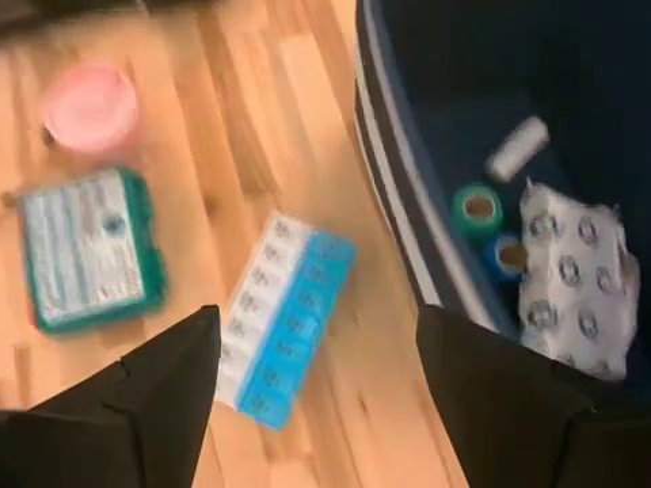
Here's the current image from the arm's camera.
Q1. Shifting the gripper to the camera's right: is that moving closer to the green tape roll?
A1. Yes.

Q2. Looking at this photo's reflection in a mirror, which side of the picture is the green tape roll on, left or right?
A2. Left.

